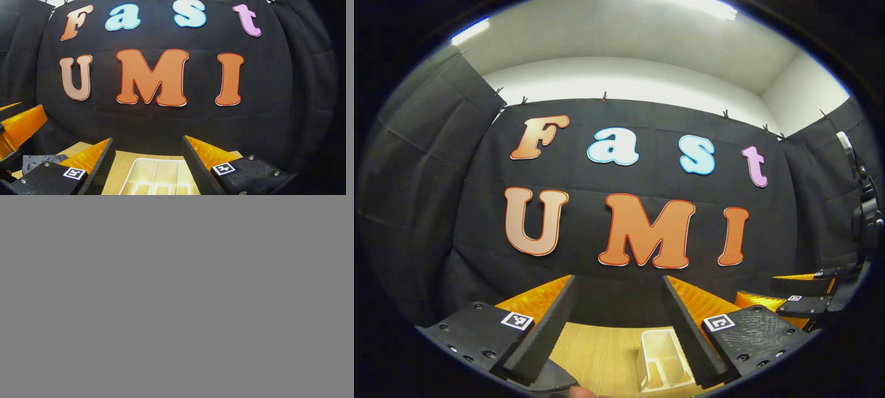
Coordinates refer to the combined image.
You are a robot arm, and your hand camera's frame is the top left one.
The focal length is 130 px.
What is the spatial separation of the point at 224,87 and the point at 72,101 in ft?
2.999

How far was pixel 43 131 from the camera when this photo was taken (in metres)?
0.581

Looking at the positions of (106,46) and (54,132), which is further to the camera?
(54,132)

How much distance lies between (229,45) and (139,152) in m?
0.887

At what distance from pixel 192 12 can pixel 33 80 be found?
129.4 centimetres

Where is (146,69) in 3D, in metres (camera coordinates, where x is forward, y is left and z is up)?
(0.611, 0.126, 0.154)

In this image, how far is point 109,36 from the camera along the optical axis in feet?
1.918

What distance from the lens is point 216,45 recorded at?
60.0cm

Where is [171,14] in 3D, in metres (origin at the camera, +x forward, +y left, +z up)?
(0.568, -0.018, 0.495)

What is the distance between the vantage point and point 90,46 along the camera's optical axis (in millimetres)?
590

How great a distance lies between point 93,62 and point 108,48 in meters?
0.130

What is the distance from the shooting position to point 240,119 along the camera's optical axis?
2.278 ft

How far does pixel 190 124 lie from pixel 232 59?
0.449 metres

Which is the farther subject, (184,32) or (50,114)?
(50,114)

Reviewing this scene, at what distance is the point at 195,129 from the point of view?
0.698m

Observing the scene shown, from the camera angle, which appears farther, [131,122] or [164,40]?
[131,122]

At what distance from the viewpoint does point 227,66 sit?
622 mm

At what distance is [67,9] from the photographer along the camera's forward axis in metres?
0.518

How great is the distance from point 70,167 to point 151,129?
2.135 feet

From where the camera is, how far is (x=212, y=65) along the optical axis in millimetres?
619

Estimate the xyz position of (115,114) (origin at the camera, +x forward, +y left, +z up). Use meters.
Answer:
(0.678, 0.317, -0.117)
